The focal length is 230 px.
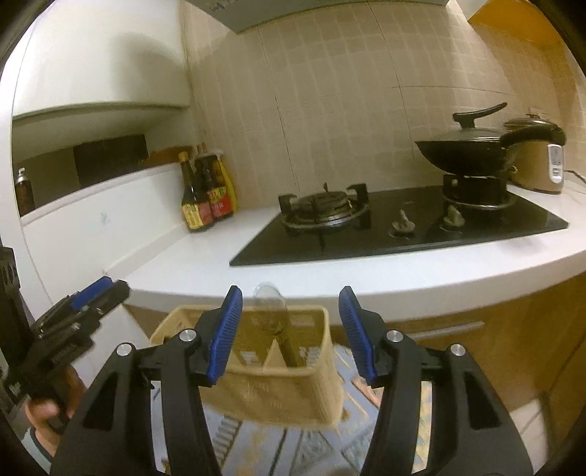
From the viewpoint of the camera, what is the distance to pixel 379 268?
0.29 m

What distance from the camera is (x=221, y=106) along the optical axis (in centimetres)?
76.7

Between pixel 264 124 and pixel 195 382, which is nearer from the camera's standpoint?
pixel 195 382

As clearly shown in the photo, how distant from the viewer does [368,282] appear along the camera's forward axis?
0.27m

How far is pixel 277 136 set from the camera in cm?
77.2

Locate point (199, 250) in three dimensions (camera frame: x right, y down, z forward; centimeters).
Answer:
(-23.3, 3.1, 53.5)

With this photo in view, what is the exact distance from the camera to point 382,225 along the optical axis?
0.41 m

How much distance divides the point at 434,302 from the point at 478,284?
0.07m

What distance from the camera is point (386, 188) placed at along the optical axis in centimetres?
74.5

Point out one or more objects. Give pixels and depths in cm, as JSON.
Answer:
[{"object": "basket", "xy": [322, 388], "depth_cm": 15.3}]

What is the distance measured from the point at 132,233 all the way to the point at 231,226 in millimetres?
310

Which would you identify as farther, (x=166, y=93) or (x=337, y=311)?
(x=166, y=93)

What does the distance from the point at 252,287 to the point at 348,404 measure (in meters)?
0.21

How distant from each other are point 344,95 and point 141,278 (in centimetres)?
82.3

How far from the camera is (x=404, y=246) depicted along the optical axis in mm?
310

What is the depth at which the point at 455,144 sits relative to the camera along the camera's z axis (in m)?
0.34

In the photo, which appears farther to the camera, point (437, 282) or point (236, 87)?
point (236, 87)

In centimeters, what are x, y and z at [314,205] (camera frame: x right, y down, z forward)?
(5.2, -7.6, 52.5)
